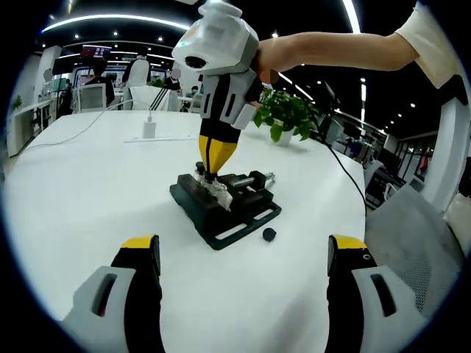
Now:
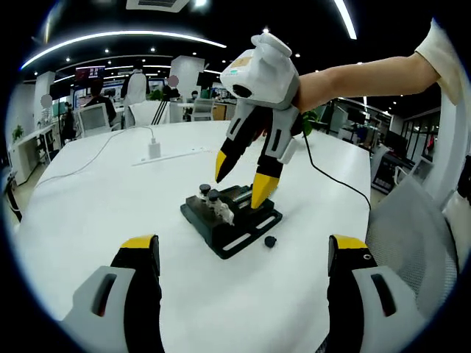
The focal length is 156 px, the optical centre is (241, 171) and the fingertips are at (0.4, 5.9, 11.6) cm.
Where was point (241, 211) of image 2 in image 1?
[239, 197]
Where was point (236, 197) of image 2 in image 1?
[234, 182]
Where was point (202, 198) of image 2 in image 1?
[197, 177]
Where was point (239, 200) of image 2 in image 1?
[238, 185]
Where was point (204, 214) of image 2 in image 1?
[199, 193]
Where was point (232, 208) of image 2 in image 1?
[230, 191]
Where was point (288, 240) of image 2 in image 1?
[287, 234]
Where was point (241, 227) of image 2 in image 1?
[237, 217]
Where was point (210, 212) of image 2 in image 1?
[204, 192]
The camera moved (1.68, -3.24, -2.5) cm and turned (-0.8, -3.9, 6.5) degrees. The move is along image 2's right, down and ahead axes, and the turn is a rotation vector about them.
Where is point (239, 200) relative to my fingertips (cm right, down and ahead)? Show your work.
Same point in image 1: (238, 185)
Lens distortion: small
Corrected for the turn = (238, 185) rotated by (0.8, 3.9, -6.5) degrees = (250, 182)
Shift in y = 182 − 200 = -18 px
Pixels from centre = 182 − 171 = 11 px
Depth = (focal length × move down − pixels from centre × move ahead) / shift = (156 × (-3.24) − 11 × (-2.5)) / (-18) = (-505.44 − (-27.5)) / (-18) = -477.94 / (-18) = 26.6 cm
Right of the camera = (x − centre x) × depth / focal length = (239 − 241) × 26.6 / 156 = -0.3 cm
Down from the camera = (y − centre y) × depth / focal length = (200 − 171) × 26.6 / 156 = 4.9 cm
From the fingertips = (right, down, depth) − fingertips = (-0.3, 4.9, 26.6) − (0.4, 5.9, 11.6) = (-0.7, -1.0, 15.0) cm
Between the fingers? no
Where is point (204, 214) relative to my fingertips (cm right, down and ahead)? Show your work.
Same point in image 1: (199, 193)
Lens distortion: small
Corrected for the turn = (199, 193) rotated by (0.8, 3.9, -6.5) degrees = (213, 194)
Shift in y = 194 − 214 = -20 px
Pixels from centre = 194 − 171 = 23 px
Depth = (focal length × move down − pixels from centre × move ahead) / shift = (156 × (-3.24) − 23 × (-2.5)) / (-20) = (-505.44 − (-57.5)) / (-20) = -447.94 / (-20) = 22.4 cm
Right of the camera ≈ -5.5 cm
Down from the camera ≈ 6.5 cm
From the fingertips = (right, down, depth) − fingertips = (-5.5, 6.5, 22.4) − (0.4, 5.9, 11.6) = (-5.9, 0.6, 10.8) cm
Between the fingers? no
